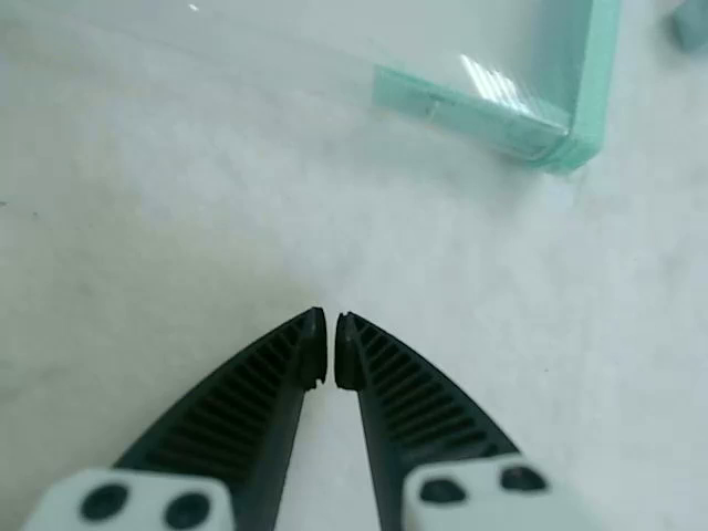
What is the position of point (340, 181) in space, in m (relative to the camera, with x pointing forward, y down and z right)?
(0.184, -0.031, -0.009)

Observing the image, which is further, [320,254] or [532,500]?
[320,254]

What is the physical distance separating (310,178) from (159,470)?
0.119 meters

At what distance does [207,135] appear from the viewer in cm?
17.6

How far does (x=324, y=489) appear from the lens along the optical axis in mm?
170

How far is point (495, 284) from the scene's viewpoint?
19.2 centimetres

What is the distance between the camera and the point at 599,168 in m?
0.207

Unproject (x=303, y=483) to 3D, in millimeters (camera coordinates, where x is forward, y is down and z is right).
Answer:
(169, 74, -21)

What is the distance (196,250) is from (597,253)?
15.5 cm

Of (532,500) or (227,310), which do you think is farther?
(227,310)

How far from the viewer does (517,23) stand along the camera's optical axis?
0.666 feet

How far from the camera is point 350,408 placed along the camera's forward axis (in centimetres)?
17.2

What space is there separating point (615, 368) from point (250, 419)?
15.7 cm

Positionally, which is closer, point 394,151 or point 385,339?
point 385,339

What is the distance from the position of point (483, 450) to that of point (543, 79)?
0.532 ft

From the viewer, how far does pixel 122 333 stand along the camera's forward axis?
0.163m

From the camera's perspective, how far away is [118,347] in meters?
0.163
